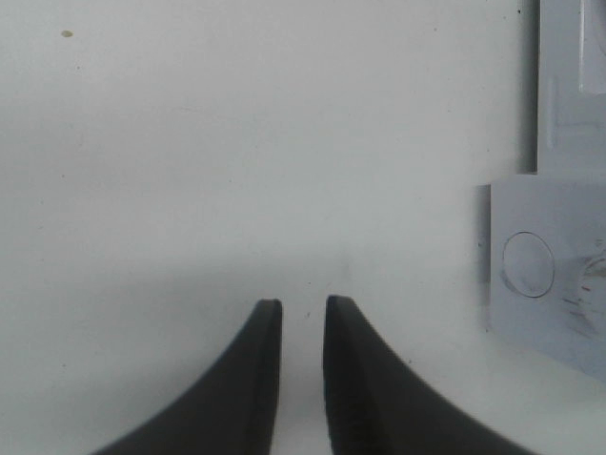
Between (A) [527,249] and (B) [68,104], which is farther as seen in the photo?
(A) [527,249]

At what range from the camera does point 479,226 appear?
0.307 meters

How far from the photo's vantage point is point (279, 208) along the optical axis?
10.29 inches

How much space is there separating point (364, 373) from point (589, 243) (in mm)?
191

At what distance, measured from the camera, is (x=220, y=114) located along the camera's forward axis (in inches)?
9.61

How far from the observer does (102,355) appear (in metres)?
0.240

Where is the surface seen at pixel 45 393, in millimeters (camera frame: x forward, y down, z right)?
(233, 79, -123)

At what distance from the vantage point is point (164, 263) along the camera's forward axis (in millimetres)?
244

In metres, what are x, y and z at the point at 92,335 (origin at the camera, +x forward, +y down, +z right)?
(0.237, 0.053, -0.103)

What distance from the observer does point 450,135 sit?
0.958ft

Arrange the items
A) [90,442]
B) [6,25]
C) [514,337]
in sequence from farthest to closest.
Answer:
1. [514,337]
2. [90,442]
3. [6,25]

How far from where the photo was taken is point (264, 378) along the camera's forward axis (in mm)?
83

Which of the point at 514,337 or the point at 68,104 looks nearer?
the point at 68,104

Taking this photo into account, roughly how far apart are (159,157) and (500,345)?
0.249 meters

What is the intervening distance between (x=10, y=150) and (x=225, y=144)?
97 millimetres

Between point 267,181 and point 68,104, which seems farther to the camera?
point 267,181

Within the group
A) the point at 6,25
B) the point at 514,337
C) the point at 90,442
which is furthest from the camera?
the point at 514,337

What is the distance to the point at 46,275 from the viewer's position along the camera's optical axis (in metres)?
0.226

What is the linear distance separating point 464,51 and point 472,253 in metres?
0.125

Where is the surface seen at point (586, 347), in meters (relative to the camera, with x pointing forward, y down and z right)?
(0.235, 0.058, 0.137)

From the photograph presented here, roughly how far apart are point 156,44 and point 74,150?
64 millimetres

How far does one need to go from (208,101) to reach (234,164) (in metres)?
0.035

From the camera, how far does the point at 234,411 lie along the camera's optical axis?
7.1 centimetres
